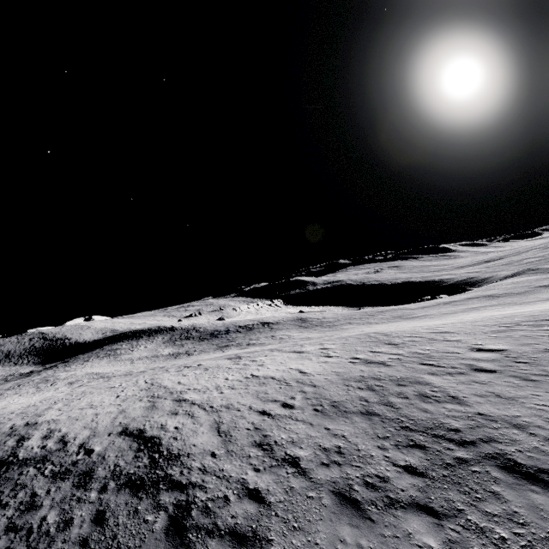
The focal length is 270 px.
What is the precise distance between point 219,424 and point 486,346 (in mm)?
14531

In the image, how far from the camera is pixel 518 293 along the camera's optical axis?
5003 centimetres

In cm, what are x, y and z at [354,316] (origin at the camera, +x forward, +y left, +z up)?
(6166, -1802, -934)

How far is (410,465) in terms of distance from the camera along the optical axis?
7312 mm

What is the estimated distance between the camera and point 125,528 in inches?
264

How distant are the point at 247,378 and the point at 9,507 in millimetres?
10028

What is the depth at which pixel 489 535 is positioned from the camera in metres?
5.27

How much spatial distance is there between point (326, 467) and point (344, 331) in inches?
1518

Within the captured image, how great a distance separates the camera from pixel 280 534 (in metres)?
5.98

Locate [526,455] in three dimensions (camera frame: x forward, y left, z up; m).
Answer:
(6.98, -6.41, -4.59)

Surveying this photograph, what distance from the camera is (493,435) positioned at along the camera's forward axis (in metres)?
7.90

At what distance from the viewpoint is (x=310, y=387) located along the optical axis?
13.1m

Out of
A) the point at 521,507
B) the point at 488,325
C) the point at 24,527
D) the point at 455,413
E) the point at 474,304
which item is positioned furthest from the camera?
the point at 474,304

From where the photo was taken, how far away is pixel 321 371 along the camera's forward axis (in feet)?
49.9

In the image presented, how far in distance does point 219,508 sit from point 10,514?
620 centimetres

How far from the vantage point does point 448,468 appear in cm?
700

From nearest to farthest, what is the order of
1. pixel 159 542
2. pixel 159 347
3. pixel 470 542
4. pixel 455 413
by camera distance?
pixel 470 542 → pixel 159 542 → pixel 455 413 → pixel 159 347

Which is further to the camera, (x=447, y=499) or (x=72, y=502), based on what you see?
(x=72, y=502)

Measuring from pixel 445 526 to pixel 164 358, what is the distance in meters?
53.5

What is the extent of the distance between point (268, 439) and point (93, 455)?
652 centimetres

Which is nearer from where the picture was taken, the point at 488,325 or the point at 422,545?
the point at 422,545

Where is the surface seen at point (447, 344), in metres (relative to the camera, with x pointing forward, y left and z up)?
(16.70, -10.52, -4.25)

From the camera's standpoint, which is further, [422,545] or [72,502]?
[72,502]
